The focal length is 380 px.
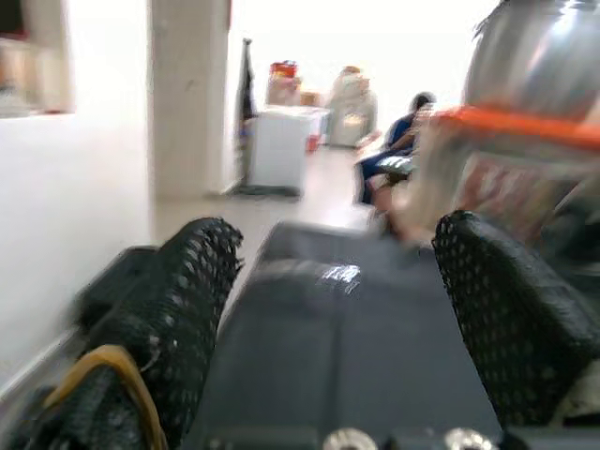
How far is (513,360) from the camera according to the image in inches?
2.66

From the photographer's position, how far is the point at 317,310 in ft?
2.00

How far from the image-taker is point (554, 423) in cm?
6.0

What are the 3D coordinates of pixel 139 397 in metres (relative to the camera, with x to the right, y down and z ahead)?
(-0.026, 0.029, 0.062)

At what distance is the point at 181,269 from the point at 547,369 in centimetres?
6.5

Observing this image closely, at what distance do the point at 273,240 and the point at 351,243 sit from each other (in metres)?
0.19

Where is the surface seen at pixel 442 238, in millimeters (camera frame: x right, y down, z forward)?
(36, 5, 96)

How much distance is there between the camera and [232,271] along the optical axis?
0.09m

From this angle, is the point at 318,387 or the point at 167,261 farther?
the point at 318,387

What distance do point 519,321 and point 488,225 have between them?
0.03 metres

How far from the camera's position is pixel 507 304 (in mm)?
70

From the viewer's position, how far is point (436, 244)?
10.0 cm

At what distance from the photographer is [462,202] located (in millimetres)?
947

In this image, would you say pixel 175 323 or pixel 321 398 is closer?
pixel 175 323

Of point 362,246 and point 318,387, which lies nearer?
point 318,387

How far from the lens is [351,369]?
0.48m

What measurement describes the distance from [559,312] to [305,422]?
0.39 meters
